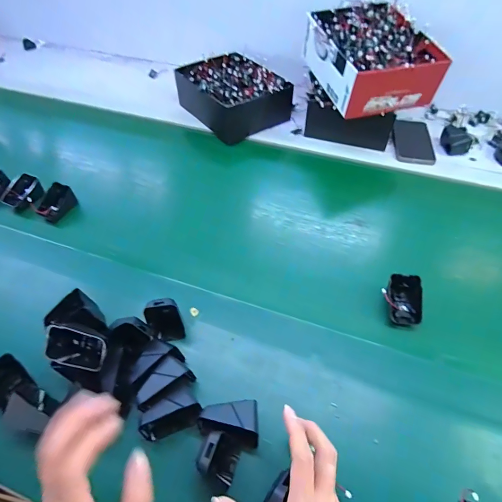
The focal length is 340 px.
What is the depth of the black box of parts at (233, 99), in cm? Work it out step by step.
Endpoints: (178, 98), (292, 98)
Actual span ~ 26.6 cm
Span in the image = 292 - 178 = 114 px
Distance from the camera = focal length * actual span / span in the image = 340 * 26.6 / 114 = 79.3 cm
